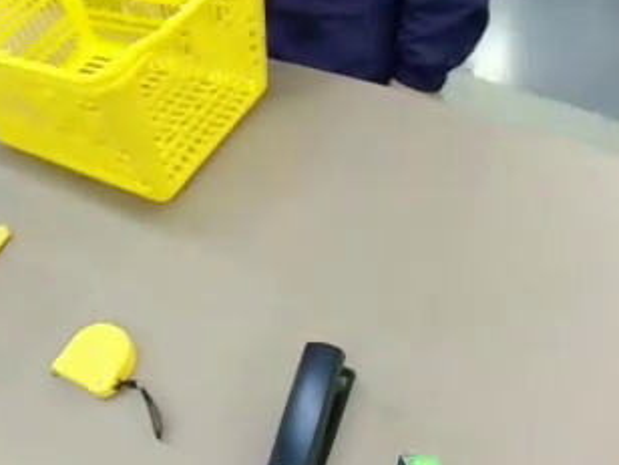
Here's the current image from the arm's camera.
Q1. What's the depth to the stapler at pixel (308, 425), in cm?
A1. 48.7 centimetres

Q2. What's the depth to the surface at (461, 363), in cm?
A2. 54.9 centimetres

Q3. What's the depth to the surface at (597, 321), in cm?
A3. 55.4 centimetres

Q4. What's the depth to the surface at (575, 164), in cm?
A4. 65.9 centimetres

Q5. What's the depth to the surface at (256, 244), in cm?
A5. 65.4 centimetres

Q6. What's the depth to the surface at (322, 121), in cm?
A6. 74.1 centimetres

